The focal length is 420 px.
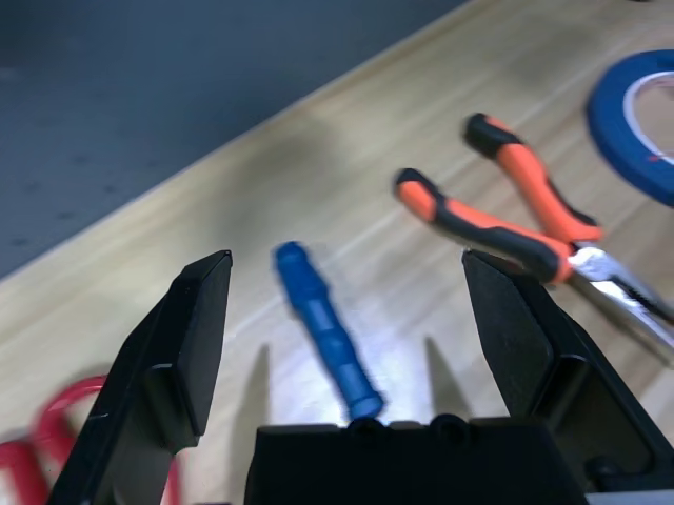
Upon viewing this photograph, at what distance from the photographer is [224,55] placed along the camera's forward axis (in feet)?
0.66

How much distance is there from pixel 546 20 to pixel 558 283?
21.1 centimetres

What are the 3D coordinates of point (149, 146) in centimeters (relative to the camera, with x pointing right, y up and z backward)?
(-9.4, 5.4, -20.8)

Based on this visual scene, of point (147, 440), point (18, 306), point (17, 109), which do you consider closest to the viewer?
point (147, 440)

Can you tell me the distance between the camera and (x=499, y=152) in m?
0.24

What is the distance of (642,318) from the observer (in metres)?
0.20

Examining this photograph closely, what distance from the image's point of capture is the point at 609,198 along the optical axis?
0.760 ft

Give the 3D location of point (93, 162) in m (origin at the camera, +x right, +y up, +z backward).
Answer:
(-0.113, 0.043, -0.193)

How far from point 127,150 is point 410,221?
0.15 meters

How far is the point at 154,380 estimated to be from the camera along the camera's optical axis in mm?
78

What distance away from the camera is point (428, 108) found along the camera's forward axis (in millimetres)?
263

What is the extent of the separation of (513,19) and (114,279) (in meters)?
0.32

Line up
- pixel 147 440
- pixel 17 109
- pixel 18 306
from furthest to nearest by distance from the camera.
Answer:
pixel 18 306 → pixel 17 109 → pixel 147 440

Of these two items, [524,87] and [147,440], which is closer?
[147,440]

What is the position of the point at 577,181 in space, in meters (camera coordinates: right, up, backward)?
(0.139, 0.042, -0.237)

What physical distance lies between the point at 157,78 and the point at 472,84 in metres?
0.19

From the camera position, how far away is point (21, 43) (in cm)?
14.3

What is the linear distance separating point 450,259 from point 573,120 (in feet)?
0.43

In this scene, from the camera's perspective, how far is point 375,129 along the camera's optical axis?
0.842 feet

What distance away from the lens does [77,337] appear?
208mm

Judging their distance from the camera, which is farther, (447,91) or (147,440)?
(447,91)

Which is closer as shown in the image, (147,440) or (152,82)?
(147,440)

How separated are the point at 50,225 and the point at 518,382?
21.8cm
